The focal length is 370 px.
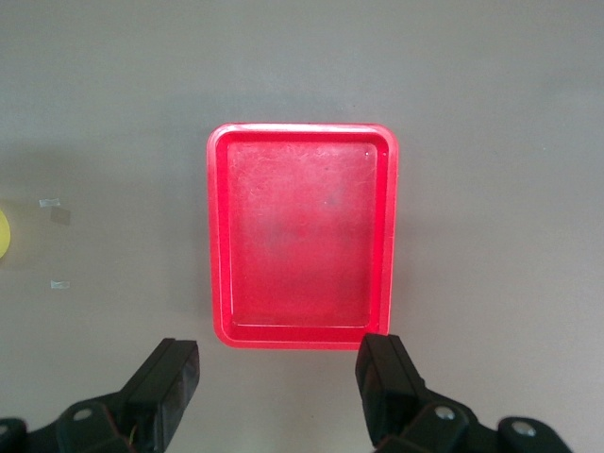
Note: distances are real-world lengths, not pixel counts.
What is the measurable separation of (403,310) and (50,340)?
0.577m

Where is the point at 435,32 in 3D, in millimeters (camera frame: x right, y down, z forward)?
(179, -267, 495)

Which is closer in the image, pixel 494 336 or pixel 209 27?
pixel 209 27

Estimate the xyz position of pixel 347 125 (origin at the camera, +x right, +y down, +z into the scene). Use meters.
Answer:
(0.060, -0.141, 0.502)

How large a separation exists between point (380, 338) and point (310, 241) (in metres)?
0.366

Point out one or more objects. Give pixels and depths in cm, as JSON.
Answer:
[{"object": "red tray", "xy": [302, 237], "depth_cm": 55.1}]

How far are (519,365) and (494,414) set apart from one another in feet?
0.314

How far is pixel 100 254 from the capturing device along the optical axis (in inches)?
22.32

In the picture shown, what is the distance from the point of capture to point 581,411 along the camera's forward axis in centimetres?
59.4

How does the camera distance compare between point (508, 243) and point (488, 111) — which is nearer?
point (488, 111)

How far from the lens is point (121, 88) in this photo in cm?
52.0

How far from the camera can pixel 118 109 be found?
1.724ft

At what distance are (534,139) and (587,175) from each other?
0.096 m

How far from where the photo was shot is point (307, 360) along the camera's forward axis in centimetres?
59.0

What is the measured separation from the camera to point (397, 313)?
22.48 inches

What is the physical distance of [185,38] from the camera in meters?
0.505

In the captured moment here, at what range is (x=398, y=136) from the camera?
0.521 meters

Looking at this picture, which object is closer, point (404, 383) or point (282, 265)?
point (404, 383)
